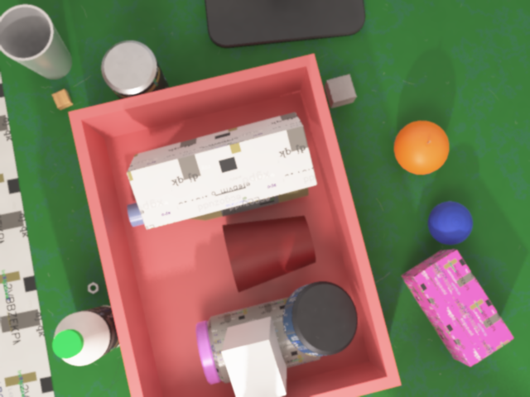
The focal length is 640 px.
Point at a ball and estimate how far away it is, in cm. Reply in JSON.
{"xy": [450, 222], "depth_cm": 81.4}
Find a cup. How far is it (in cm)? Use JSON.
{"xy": [267, 249], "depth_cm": 77.9}
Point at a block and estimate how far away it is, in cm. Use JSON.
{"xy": [62, 99], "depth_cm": 86.6}
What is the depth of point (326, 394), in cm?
72.8
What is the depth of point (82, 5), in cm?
89.5
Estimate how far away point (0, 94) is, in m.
1.715
